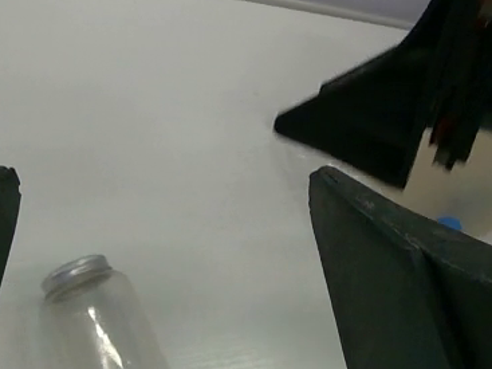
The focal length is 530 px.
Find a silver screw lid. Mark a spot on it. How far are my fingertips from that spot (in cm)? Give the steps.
Where the fingertips would meet: at (164, 176), depth ≈ 14.9 cm
Silver screw lid: at (75, 271), depth ≈ 38.9 cm
Forward = object depth - fingertip depth = 38.9 - 14.9 = 24.0 cm
Right of the fingertips ≈ -7.5 cm
Down from the fingertips ≈ 9.7 cm
Distance = √(forward² + right² + down²) = √(24.0² + (-7.5)² + 9.7²) = 27.0 cm
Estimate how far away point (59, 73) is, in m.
0.575
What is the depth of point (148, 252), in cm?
48.0
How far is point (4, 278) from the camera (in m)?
0.418
